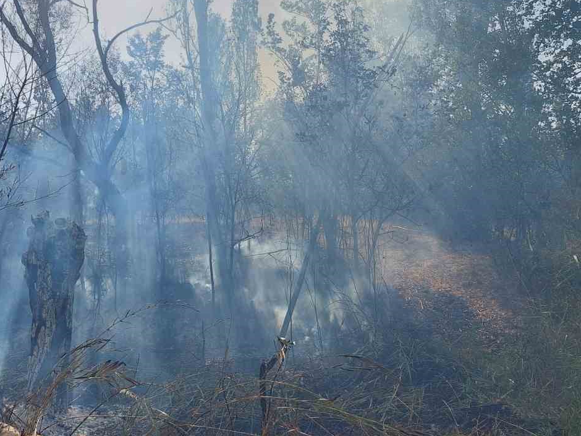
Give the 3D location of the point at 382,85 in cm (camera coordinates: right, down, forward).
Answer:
(205, -295, 1483)

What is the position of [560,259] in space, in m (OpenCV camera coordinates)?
(5.07, 0.79, 12.55)

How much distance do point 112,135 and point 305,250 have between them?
16.4 feet

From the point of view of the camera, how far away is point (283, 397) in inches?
194

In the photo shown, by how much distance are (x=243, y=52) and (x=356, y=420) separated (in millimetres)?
13328

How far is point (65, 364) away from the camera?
7.06 m

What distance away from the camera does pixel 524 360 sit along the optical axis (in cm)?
1005

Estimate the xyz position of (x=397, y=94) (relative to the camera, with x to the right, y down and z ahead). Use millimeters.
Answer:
(2404, -2780, 14986)

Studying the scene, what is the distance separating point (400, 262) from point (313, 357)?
6238 mm

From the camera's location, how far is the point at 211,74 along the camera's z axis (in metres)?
14.6

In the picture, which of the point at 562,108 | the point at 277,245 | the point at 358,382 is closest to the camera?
the point at 358,382

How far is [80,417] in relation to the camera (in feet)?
29.0

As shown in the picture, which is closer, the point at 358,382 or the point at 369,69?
the point at 358,382

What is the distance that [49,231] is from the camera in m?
8.63

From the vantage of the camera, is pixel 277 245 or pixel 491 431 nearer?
pixel 491 431

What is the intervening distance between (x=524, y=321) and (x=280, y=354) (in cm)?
768

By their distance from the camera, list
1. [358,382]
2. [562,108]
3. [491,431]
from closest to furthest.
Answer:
[491,431] → [358,382] → [562,108]

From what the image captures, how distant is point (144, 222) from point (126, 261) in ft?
6.35

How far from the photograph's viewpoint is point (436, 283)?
1521 centimetres

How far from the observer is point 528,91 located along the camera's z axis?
15.5 m

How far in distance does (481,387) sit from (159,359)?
19.7 ft

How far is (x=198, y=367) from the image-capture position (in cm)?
1047

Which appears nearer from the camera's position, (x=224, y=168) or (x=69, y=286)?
(x=69, y=286)
